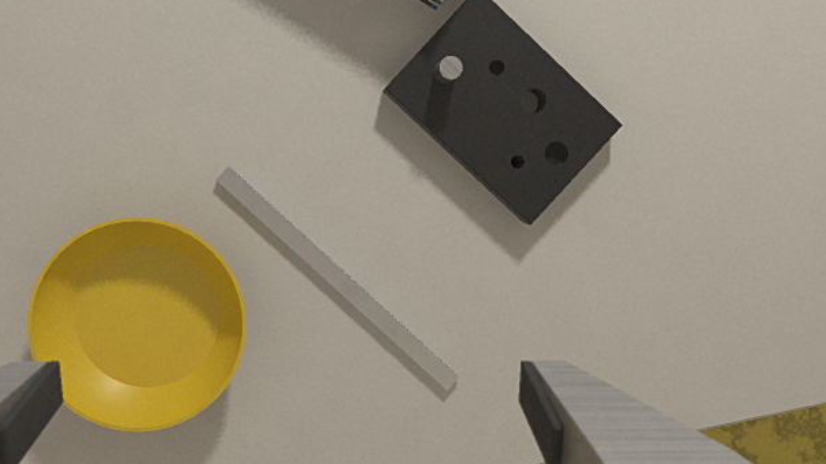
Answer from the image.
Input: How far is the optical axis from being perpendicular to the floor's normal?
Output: ~81 degrees
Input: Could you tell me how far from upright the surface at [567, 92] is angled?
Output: ~90 degrees
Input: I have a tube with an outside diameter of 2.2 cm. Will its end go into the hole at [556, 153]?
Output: no
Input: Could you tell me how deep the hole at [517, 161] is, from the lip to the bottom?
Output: ~1.0 cm
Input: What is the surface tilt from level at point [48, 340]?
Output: ~56 degrees
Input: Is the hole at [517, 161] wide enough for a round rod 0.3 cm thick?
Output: yes
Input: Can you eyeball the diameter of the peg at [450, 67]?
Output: ~1.0 cm
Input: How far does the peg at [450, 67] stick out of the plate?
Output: ~1.6 cm
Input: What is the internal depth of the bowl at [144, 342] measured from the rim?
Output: ~1.8 cm
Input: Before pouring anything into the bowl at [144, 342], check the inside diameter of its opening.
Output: ~8.8 cm
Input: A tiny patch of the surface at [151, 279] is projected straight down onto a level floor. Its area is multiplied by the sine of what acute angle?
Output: ~90 degrees
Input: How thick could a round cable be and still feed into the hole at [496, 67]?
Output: ~0.7 cm
